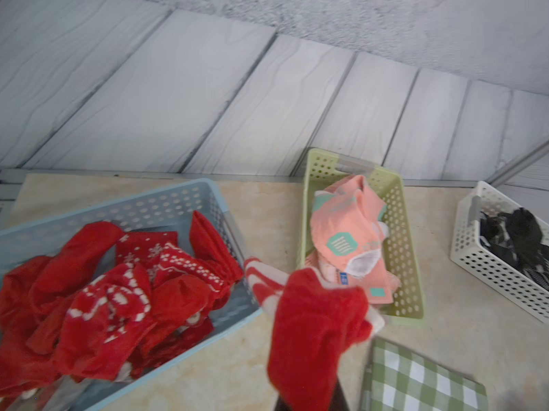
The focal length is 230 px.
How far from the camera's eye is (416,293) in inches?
13.41

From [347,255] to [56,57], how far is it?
44.5 cm

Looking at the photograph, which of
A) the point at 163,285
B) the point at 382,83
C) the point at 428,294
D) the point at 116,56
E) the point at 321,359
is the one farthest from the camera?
the point at 428,294

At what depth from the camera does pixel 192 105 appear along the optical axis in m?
0.386

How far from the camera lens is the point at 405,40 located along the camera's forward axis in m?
0.343

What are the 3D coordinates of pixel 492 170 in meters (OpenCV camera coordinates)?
(0.673, -0.102, 0.636)

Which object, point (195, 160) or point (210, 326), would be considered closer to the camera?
point (210, 326)

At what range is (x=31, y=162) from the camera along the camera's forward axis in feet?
1.418

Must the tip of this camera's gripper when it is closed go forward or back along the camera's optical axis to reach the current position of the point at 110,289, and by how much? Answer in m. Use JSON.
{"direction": "forward", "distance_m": 0.181}

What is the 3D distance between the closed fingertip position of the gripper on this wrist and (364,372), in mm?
332

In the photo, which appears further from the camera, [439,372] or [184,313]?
[439,372]

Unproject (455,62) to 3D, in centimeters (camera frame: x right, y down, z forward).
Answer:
(31.7, -23.5, 37.7)

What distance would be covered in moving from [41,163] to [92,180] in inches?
3.19

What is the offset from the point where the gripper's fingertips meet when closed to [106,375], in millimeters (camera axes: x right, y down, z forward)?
(-183, 108, 160)

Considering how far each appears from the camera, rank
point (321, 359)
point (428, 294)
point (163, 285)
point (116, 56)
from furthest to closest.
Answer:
point (428, 294) > point (116, 56) > point (163, 285) > point (321, 359)

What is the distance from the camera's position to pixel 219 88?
37.0 centimetres

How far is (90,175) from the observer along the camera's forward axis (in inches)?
17.23

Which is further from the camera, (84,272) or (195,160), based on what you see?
(195,160)

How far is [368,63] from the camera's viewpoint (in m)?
0.364

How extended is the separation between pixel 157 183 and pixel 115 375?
283mm

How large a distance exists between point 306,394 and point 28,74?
0.454 meters

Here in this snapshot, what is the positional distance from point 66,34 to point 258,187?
0.310m

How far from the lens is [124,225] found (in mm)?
374

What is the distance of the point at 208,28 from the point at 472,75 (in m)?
0.461

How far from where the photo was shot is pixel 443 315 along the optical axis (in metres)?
0.413

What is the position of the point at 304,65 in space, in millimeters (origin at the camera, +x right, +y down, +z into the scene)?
(48, -199, 356)

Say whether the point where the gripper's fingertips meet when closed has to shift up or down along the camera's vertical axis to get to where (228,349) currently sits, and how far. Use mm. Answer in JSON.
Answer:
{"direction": "down", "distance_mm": 141}
